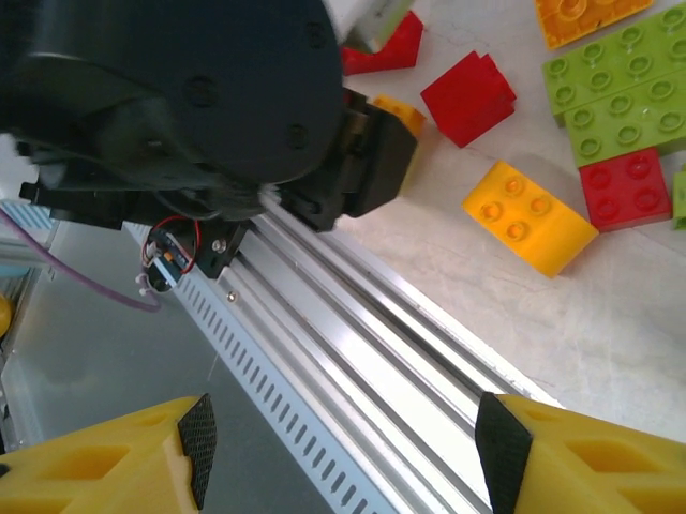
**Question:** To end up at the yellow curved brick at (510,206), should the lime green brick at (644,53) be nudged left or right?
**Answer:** left

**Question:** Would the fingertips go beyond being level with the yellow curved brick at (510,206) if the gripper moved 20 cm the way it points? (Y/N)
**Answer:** Y

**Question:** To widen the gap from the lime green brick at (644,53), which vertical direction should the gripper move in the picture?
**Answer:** down

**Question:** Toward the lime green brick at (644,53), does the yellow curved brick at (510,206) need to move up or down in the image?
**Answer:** up

